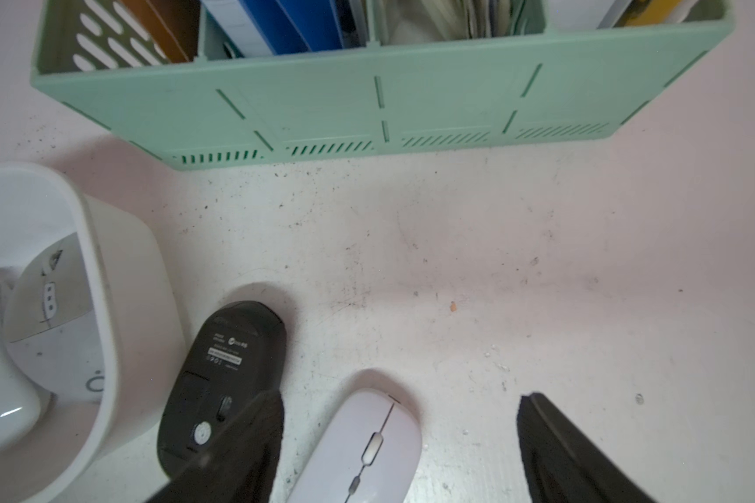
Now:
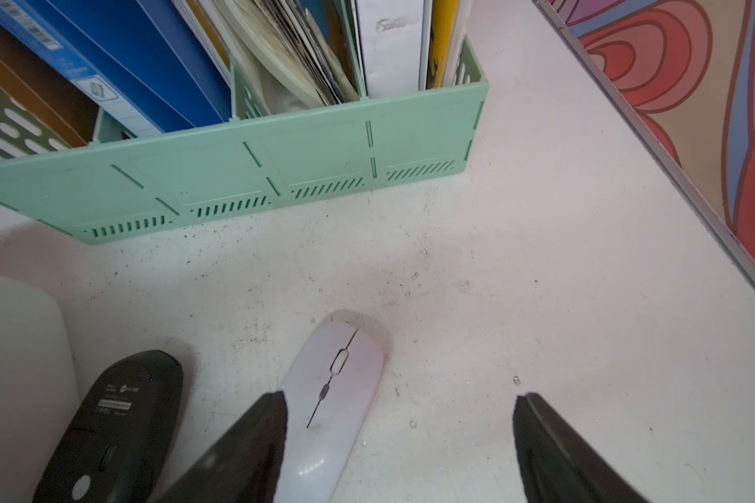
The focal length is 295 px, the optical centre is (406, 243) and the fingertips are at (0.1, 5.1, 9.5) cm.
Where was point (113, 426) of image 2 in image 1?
[226, 377]
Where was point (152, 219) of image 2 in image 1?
[244, 152]
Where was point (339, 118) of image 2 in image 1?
[504, 56]
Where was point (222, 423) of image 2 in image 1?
[322, 384]
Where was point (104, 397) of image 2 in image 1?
[214, 346]
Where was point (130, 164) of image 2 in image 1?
[236, 90]
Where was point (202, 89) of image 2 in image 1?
out of view
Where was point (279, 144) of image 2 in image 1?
[414, 83]
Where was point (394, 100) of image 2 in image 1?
[589, 38]
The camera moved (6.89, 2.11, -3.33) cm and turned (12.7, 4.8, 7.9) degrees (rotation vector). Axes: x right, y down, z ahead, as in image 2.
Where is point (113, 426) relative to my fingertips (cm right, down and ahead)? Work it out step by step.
In image 1: (226, 377)
Lens distortion: small
With the camera's turn undone = (226, 377) rotated by (-12.7, -4.8, -7.9) degrees = (188, 511)
Shift in y = 511 − 426 = 85 px
Pixels from centre = 511 − 243 = 268 px
Depth = (focal length × move down − pixels from centre × move ahead) ÷ shift = (295 × 2.11 − 268 × (-3.33)) ÷ 85 = (622.45 − (-892.44)) ÷ 85 = 1514.89 ÷ 85 = 17.8 cm
Right of the camera ≈ -17.8 cm
Down from the camera ≈ 10.4 cm
Offset = (right, down, depth) − fingertips = (-17.8, 10.4, 17.8) − (0.1, 5.1, 9.5) = (-17.9, 5.3, 8.3) cm
Would the fingertips close on that exact spot? no
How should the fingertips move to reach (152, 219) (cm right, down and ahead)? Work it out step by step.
In image 1: (244, 152)
Lens distortion: small
With the camera's turn undone = (244, 152) rotated by (-12.7, -4.8, -7.9) degrees = (210, 242)
Shift in x = 210 − 152 = 58 px
Pixels from centre = 210 − 406 = -196 px
Depth = (focal length × move right − pixels from centre × move ahead) ÷ shift = (295 × 6.89 − (-196) × (-3.33)) ÷ 58 = (2032.55 − 652.68) ÷ 58 = 1379.87 ÷ 58 = 23.8 cm
Right of the camera = (x − centre x) × depth ÷ focal length = (152 − 406) × 23.8 ÷ 295 = -20.5 cm
Down from the camera = (y − centre y) × depth ÷ focal length = (219 − 243) × 23.8 ÷ 295 = -1.9 cm
Offset = (right, down, depth) − fingertips = (-20.5, -1.9, 23.8) − (0.1, 5.1, 9.5) = (-20.6, -7.0, 14.3) cm
Would the fingertips close on that exact spot? no
